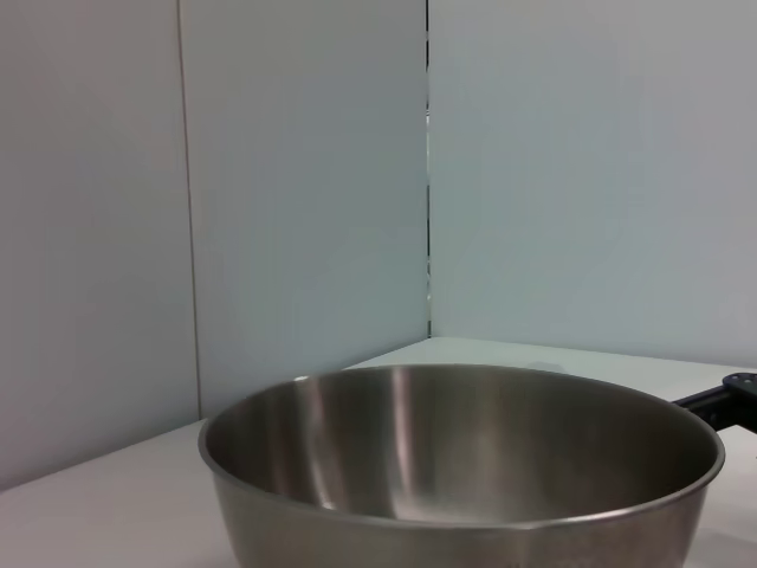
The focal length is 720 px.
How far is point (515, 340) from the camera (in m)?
0.889
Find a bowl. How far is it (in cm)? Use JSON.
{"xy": [461, 468], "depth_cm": 39.9}
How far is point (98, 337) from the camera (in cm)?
54.3
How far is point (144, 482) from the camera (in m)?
0.492
